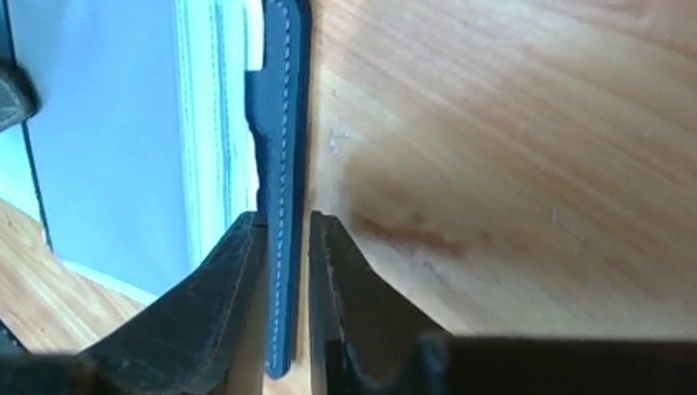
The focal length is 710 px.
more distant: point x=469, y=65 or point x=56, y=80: point x=56, y=80
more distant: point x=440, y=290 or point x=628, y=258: point x=440, y=290
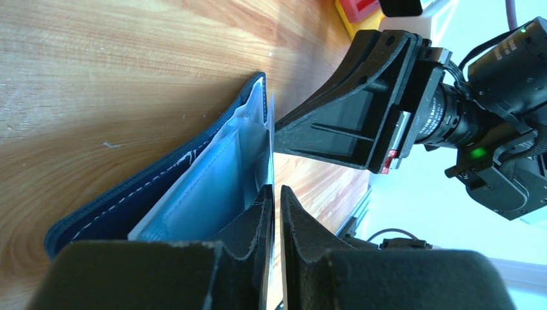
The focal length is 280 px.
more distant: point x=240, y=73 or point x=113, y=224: point x=240, y=73
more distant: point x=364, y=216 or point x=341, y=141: point x=364, y=216
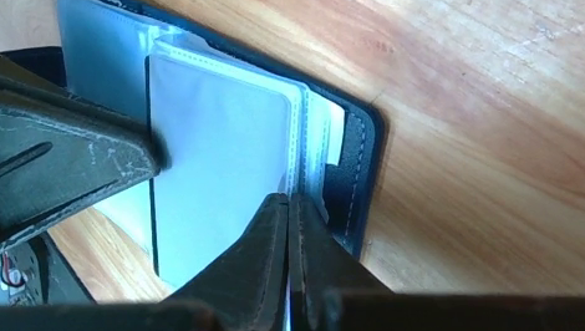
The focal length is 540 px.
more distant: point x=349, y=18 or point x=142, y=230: point x=142, y=230
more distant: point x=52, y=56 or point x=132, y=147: point x=52, y=56
